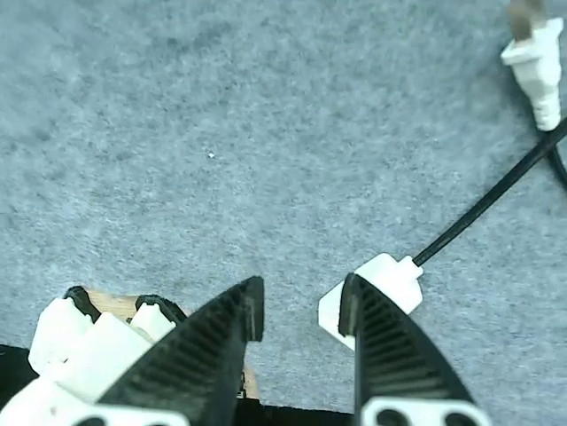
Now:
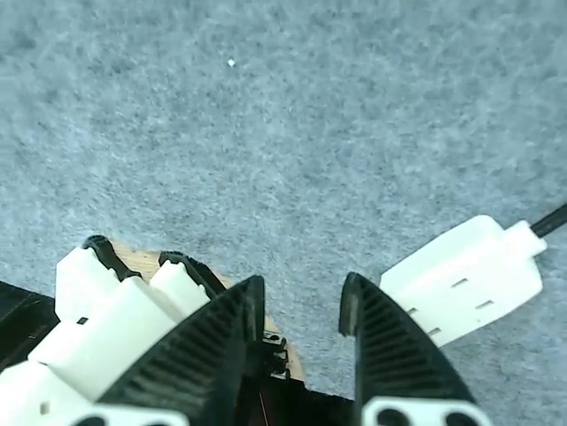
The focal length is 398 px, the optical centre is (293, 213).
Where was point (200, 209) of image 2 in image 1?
[177, 259]
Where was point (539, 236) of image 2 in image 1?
[418, 265]
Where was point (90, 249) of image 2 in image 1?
[69, 299]
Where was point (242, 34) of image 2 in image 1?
[220, 138]
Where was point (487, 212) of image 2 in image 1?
[386, 251]
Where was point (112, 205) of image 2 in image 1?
[99, 259]
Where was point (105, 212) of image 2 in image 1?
[91, 266]
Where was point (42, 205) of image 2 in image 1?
[25, 262]
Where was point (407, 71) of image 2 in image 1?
[331, 164]
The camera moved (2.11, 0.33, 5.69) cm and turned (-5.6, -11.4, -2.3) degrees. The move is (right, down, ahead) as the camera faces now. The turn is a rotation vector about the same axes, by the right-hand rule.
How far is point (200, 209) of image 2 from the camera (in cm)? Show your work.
In image 1: (177, 259)
Lens distortion: small
Without the rotation = (177, 259) rotated by (5.6, 11.4, 2.3) degrees = (259, 216)
Shift in x = 259 - 200 = 59 px
Pixels from centre = 259 - 293 = -34 px
Depth = (focal length * move right - pixels from centre * move ahead) / shift = (398 * 2.11 - (-34) * 5.69) / 59 = (839.78 - (-193.46)) / 59 = 1033.24 / 59 = 17.5 cm
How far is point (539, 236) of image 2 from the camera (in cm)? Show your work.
In image 1: (418, 265)
Lens distortion: small
Without the rotation = (418, 265) rotated by (5.6, 11.4, 2.3) degrees = (509, 236)
Shift in x = 509 - 539 = -30 px
Pixels from centre = 509 - 293 = 216 px
Depth = (focal length * move right - pixels from centre * move ahead) / shift = (398 * 2.11 - 216 * 5.69) / (-30) = (839.78 - 1229.04) / (-30) = -389.26 / (-30) = 13.0 cm
